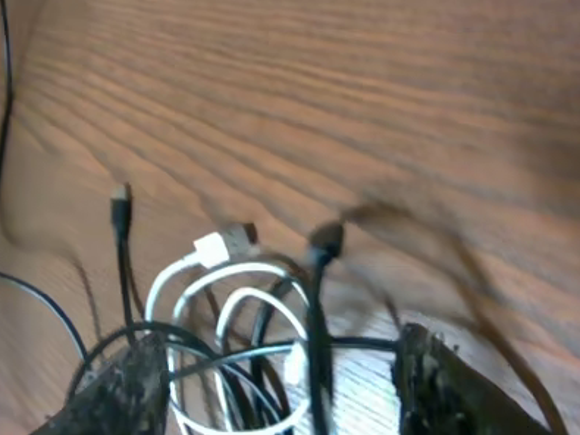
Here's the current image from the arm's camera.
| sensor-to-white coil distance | 24.7 cm. |
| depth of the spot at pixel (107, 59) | 32.0 cm. |
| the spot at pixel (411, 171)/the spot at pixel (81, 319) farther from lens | The spot at pixel (81, 319). |
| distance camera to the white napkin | Not in this picture. |
